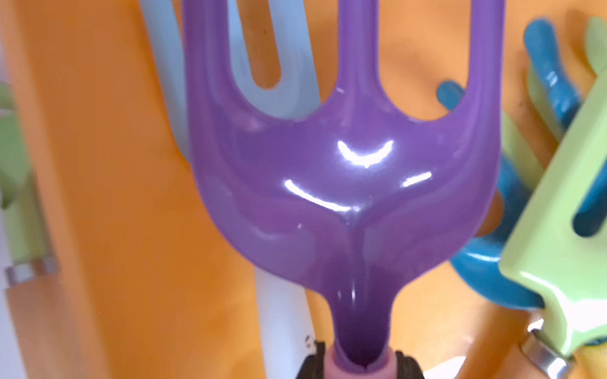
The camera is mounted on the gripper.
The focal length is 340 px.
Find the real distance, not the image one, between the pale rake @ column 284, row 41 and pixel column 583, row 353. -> 17.2cm
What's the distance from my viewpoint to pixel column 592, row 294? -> 11.1cm
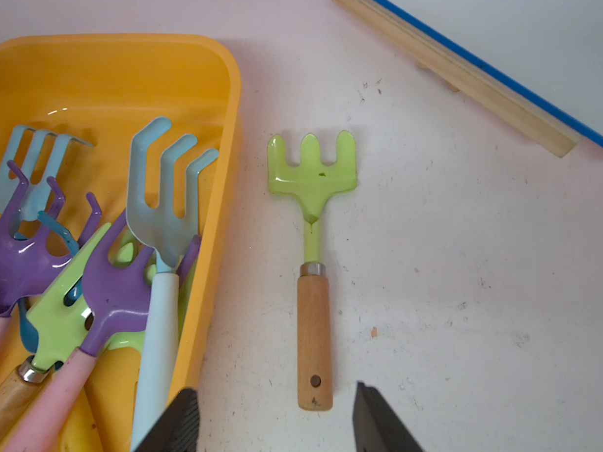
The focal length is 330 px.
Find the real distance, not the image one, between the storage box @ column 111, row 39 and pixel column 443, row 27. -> 26.1cm
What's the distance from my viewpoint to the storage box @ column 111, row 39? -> 25.7cm
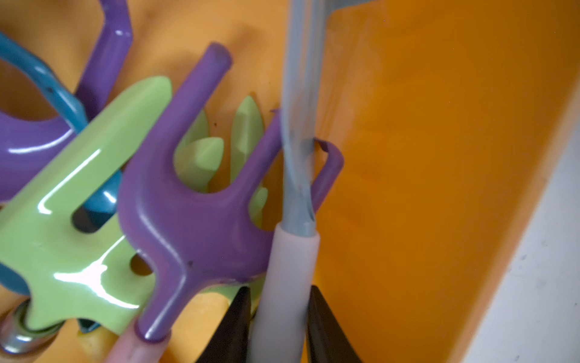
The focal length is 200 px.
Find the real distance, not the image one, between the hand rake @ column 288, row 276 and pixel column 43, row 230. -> 8.6cm
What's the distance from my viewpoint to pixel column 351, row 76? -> 10.4cm
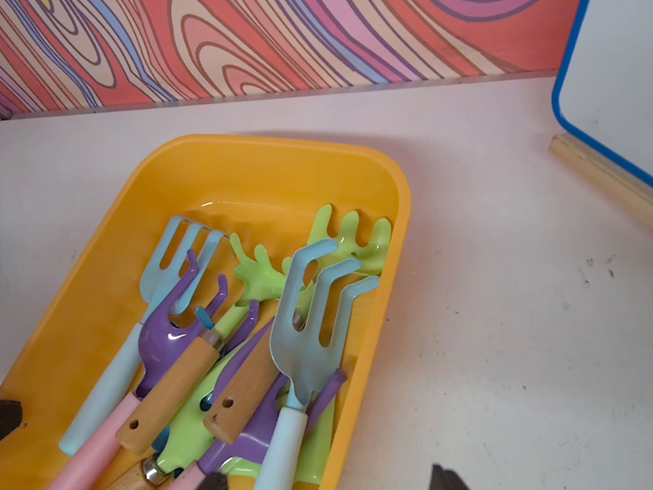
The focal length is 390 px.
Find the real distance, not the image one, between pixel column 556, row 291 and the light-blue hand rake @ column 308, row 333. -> 17.2cm
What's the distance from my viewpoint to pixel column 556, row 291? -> 26.2cm
